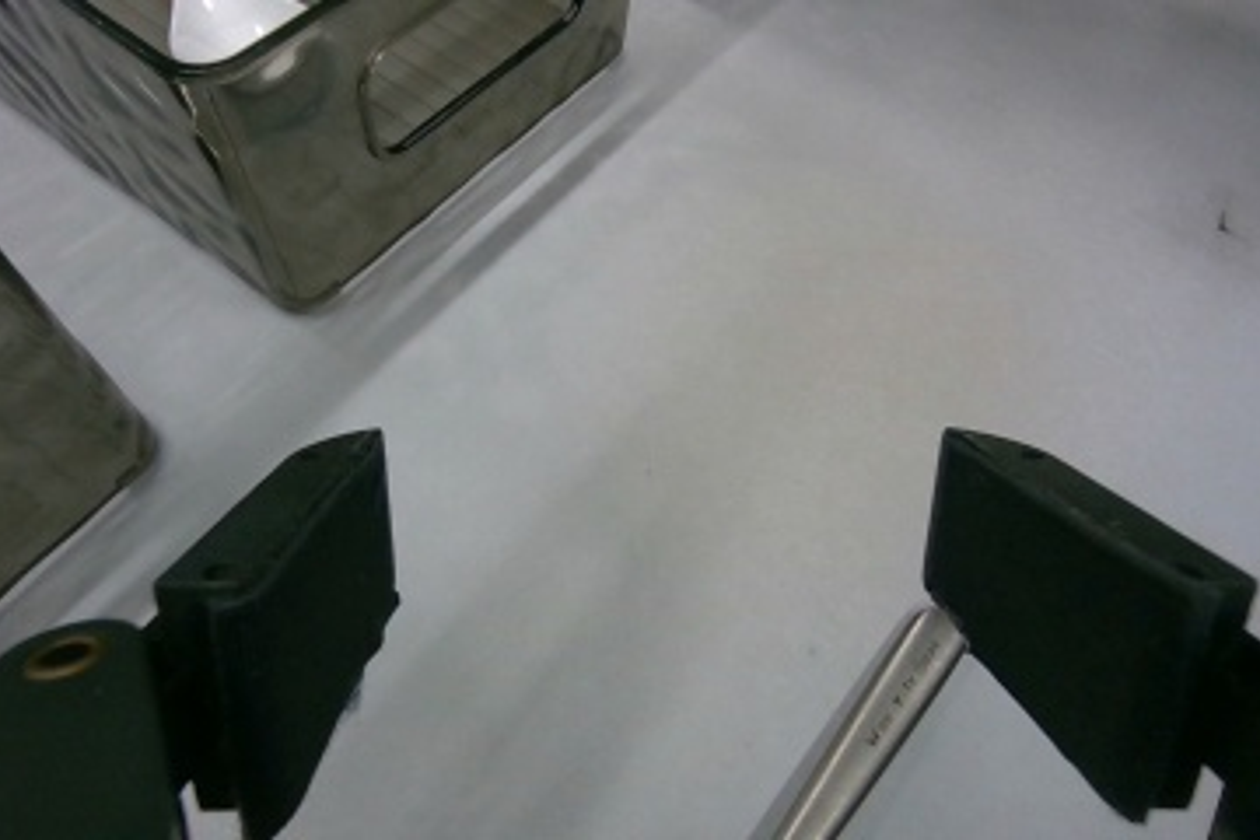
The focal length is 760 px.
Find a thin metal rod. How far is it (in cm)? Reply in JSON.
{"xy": [925, 649], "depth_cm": 17.4}
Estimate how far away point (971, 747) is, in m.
0.165
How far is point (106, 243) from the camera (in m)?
0.206
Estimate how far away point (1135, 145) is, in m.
0.263
